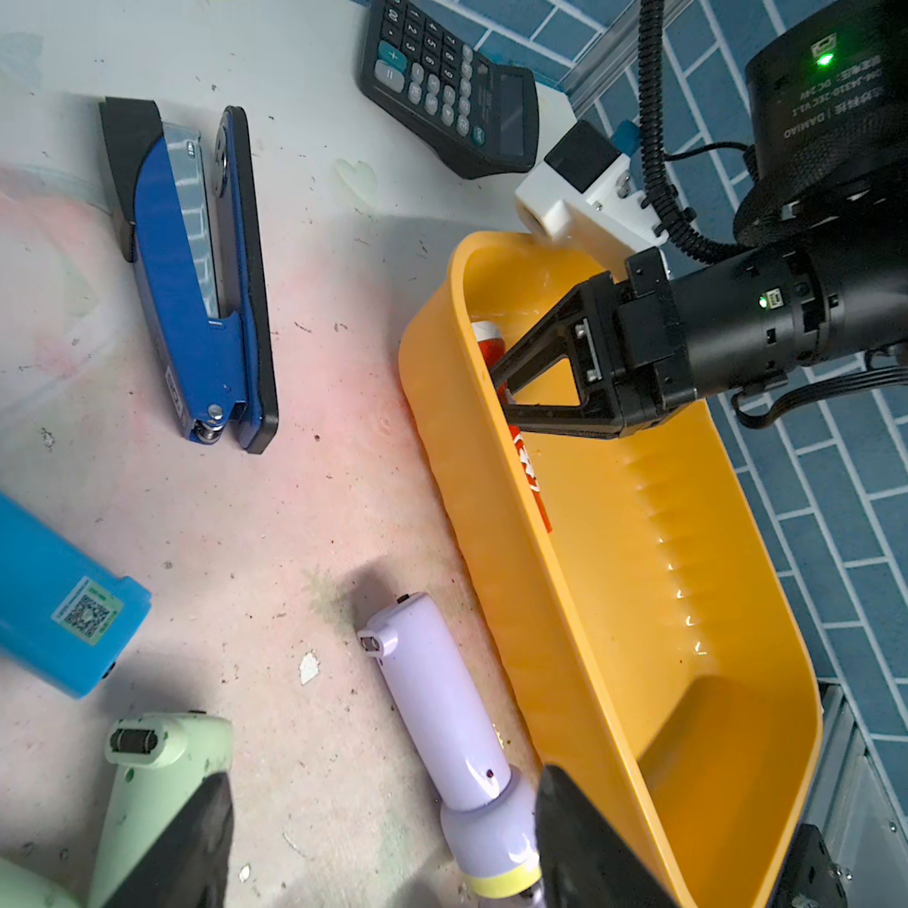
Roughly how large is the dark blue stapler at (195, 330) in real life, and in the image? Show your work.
Physical size: about 13.5 cm
Edges: (173, 123), (208, 444)
Size in the image = sqrt((208 - 173)^2 + (444 - 123)^2) = 323 px
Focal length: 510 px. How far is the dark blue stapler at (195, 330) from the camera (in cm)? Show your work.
Depth = focal length * physical size / size in the image = 510 * 13.5 / 323 = 21.3 cm
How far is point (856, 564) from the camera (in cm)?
53.9
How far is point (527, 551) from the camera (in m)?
0.235
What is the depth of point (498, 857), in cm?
20.9
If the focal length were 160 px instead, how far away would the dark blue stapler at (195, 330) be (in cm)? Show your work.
Depth = focal length * physical size / size in the image = 160 * 13.5 / 323 = 6.7 cm
